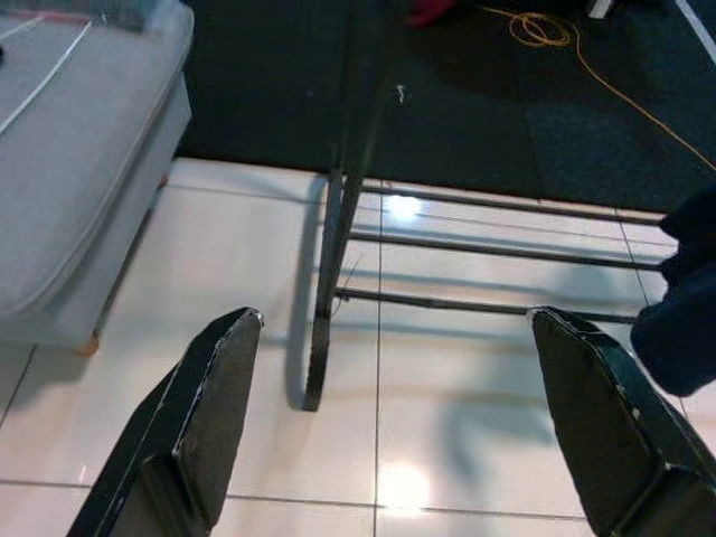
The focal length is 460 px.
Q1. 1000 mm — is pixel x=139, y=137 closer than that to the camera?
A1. Yes

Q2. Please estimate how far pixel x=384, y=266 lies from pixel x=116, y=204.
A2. Roughly 481 mm

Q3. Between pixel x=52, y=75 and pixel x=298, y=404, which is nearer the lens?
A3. Pixel x=52, y=75

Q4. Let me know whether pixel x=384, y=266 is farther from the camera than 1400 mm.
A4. No

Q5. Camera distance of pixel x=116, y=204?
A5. Roughly 567 mm

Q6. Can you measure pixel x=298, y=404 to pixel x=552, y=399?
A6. Roughly 666 mm

